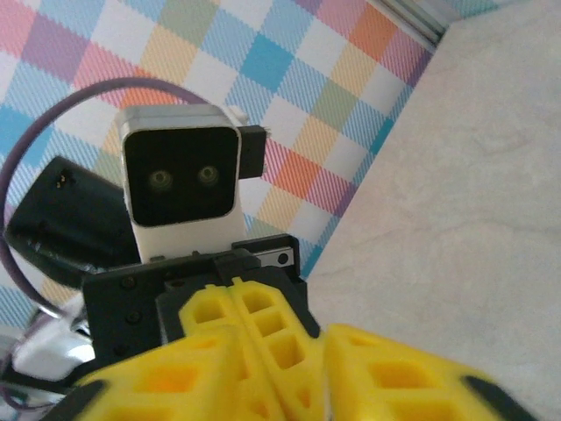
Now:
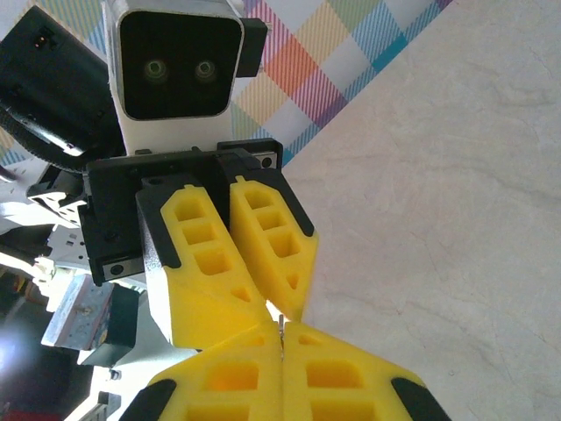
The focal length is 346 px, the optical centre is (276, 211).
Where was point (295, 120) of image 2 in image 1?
[316, 217]
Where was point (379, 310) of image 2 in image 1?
hidden
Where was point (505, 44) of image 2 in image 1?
[472, 102]
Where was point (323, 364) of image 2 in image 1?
on the gripper
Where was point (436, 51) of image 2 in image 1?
[418, 124]
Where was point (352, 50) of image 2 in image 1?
[347, 144]
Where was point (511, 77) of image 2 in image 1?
[487, 129]
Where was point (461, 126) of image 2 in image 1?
[459, 184]
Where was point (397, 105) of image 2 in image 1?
[398, 180]
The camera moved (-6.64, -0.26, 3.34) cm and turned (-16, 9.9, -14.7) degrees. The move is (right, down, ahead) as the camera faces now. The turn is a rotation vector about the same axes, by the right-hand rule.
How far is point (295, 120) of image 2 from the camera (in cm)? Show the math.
In image 1: (316, 217)
Lens distortion: small
Without the rotation = (316, 217) rotated by (16, -9.9, 14.7) degrees = (266, 122)
Shift in x = 266 − 295 = -29 px
Pixels from centre = 266 − 276 = -10 px
Depth = (focal length × move right − pixels from centre × move ahead) ÷ shift = (346 × (-6.64) − (-10) × 3.34) ÷ (-29) = (-2297.44 − (-33.4)) ÷ (-29) = -2264.04 ÷ (-29) = 78.1 cm
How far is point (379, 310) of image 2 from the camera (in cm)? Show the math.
In image 1: hidden, so can't triangulate
Estimated depth ≈ 45.6 cm
